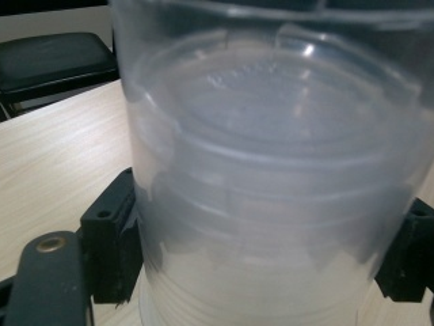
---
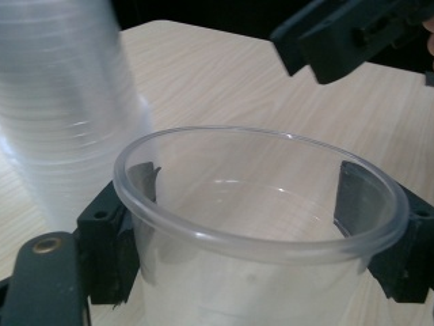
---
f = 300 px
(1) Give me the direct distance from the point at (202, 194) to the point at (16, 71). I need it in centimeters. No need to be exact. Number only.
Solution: 9
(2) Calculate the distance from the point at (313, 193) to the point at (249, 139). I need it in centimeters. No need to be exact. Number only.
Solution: 4
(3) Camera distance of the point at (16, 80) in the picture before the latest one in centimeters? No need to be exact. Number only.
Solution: 87
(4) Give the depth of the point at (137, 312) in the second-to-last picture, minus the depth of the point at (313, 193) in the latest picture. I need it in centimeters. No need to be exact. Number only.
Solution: 8
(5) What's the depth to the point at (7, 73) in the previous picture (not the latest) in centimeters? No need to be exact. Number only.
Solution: 90
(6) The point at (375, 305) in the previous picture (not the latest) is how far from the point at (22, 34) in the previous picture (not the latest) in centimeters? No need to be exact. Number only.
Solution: 147
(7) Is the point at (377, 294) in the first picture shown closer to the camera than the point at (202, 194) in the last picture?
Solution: No.
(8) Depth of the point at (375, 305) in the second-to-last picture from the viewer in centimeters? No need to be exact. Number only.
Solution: 20
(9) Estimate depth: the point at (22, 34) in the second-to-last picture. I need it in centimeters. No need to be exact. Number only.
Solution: 119
